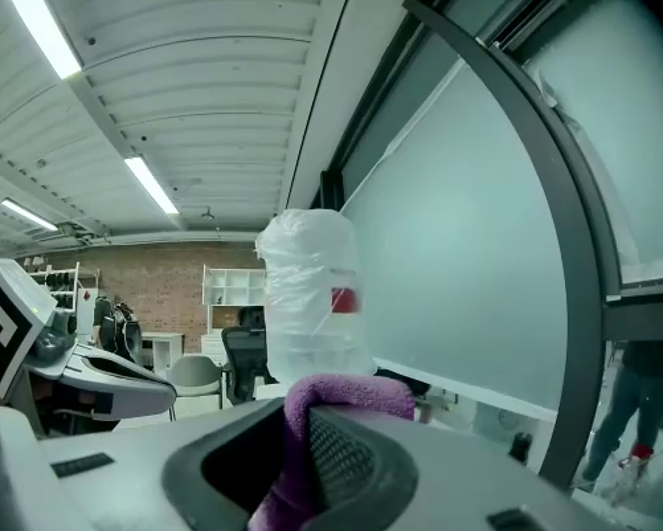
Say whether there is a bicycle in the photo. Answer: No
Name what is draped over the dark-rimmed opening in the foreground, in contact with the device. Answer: A purple cloth
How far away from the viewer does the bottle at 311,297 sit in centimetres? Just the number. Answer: 40.2
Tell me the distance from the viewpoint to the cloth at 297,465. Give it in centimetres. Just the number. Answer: 7.4
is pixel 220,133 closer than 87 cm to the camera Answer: no
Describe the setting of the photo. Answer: It is an indoor workspace with a brick wall, office chairs, shelves and long ceiling lights.
